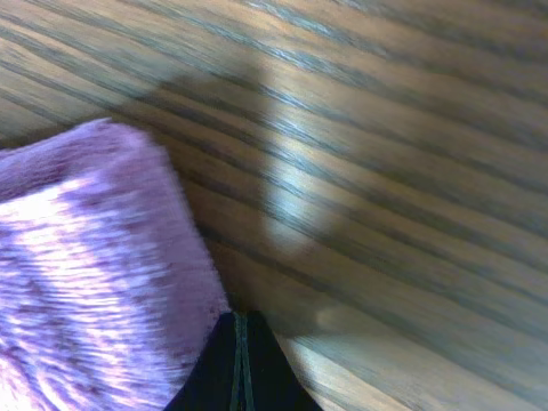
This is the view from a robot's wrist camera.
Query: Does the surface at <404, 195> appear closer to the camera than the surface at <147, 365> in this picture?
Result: yes
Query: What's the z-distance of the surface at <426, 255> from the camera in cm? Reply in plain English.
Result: Looking through the camera, the surface at <426, 255> is about 8.2 cm away.
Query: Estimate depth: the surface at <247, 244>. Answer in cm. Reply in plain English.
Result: Seen from the camera, the surface at <247, 244> lies at a depth of 9.1 cm.
